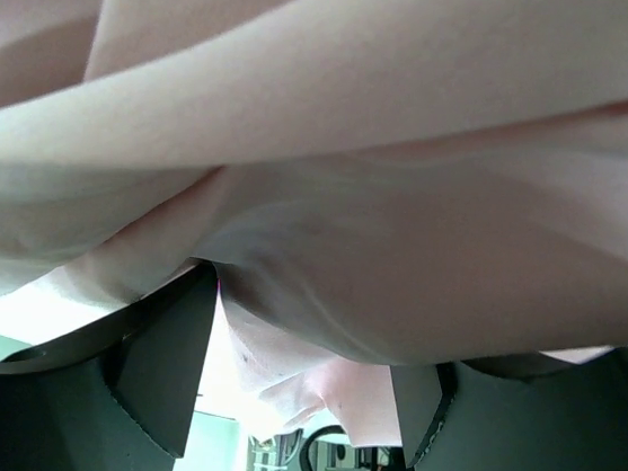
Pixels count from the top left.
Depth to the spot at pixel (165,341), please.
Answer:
approx. 10.2 centimetres
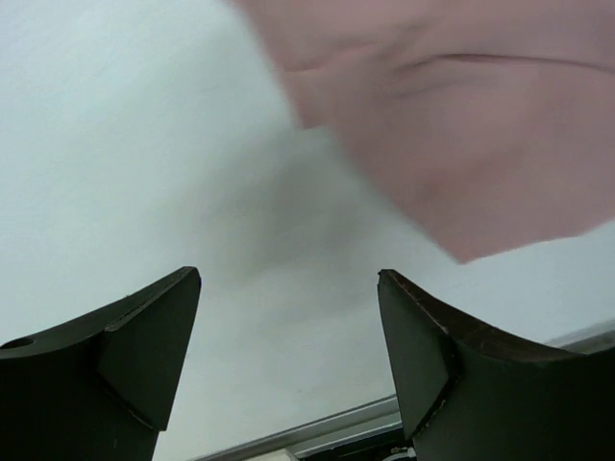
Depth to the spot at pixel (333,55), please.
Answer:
approx. 18.3 centimetres
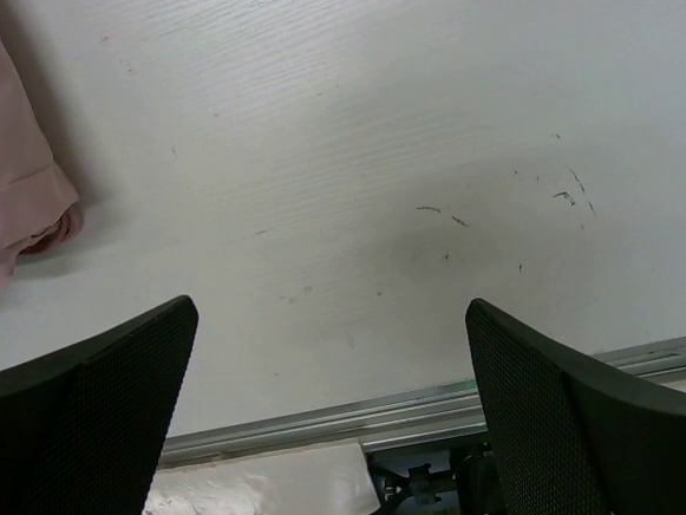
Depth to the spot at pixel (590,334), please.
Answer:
approx. 33.2 centimetres
